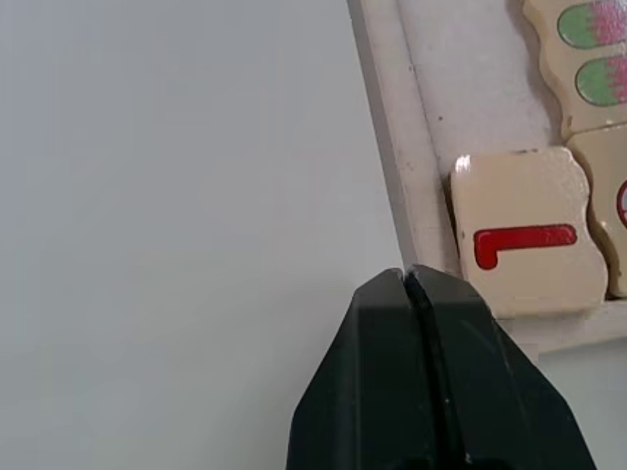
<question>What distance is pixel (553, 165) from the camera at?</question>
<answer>4.6 in</answer>
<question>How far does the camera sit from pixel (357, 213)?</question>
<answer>4.9 in</answer>
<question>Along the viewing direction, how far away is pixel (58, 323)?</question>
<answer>5.0 in</answer>
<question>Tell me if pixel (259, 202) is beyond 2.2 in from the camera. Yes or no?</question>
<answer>yes</answer>
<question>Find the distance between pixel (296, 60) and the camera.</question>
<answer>5.3 in</answer>
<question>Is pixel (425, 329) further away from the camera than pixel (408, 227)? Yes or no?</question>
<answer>no</answer>
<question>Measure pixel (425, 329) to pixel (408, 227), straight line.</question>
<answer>1.9 in</answer>
